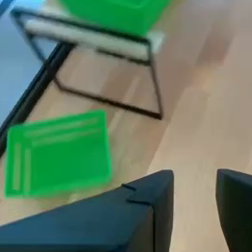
Q: Tell me if the loose green basket @ (59, 154) is wider than 0.08 metres.
1. No
2. Yes
A: 2. Yes
Q: What depth does the camera see the loose green basket @ (59, 154) at?
1. 0.37 metres
2. 0.51 metres
A: 2. 0.51 metres
